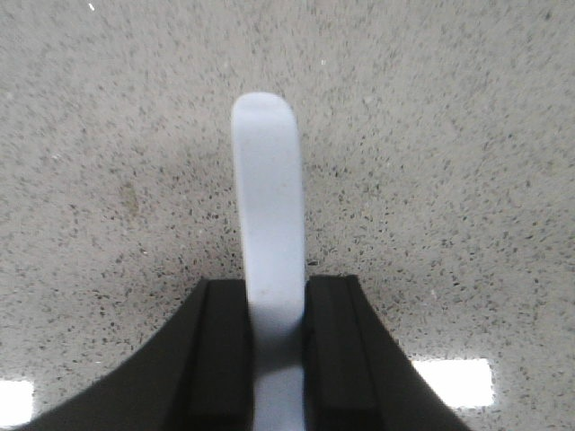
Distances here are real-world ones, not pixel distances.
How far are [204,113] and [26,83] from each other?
0.120 meters

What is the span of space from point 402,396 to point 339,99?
22.8 centimetres

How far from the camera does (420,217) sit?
0.261 metres

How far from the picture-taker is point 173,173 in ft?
0.904

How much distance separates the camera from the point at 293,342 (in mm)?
101

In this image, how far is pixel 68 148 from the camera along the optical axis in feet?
0.928

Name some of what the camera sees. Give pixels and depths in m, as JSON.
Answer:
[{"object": "spoon", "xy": [267, 197], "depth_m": 0.092}, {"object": "speckled grey counter", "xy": [467, 179], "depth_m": 0.263}]

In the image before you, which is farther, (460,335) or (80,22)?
(80,22)

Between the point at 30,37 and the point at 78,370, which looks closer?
the point at 78,370

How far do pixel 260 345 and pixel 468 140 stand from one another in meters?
0.217

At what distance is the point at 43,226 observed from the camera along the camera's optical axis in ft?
0.899

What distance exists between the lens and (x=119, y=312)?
26.1 cm

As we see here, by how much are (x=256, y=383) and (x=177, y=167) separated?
0.198 metres

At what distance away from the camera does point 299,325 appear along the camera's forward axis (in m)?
0.100

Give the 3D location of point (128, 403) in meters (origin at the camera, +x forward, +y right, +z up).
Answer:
(0.065, -0.021, -0.030)

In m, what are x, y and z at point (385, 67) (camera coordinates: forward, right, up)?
(0.281, 0.069, 0.081)

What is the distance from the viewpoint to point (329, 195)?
268mm

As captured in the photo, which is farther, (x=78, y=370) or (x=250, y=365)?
(x=78, y=370)
